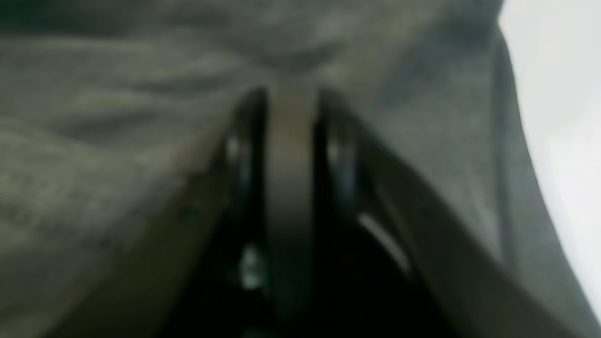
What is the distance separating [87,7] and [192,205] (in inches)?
3.13

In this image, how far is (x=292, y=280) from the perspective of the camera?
0.312 ft

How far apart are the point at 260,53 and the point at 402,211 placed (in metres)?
0.07

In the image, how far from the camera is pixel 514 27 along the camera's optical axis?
0.433 feet

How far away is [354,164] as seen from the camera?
0.303 feet

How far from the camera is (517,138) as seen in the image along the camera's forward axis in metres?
0.13

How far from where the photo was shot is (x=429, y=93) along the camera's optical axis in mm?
131

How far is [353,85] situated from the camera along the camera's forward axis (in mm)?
131

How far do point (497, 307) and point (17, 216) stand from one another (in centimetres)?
10.9

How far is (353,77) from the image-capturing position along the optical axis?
13.2 centimetres

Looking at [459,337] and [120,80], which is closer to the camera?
[459,337]

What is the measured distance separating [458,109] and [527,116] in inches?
0.60

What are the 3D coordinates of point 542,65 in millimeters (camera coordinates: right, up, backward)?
(57, 24, -131)

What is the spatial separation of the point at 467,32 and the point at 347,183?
2.49 inches

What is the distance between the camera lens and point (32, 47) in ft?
0.45

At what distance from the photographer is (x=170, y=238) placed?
3.13 inches

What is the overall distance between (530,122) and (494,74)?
0.01 metres

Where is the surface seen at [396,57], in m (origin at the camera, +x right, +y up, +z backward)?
(0.023, 0.026, -0.132)

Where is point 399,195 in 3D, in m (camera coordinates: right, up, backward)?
(0.015, -0.004, -0.085)
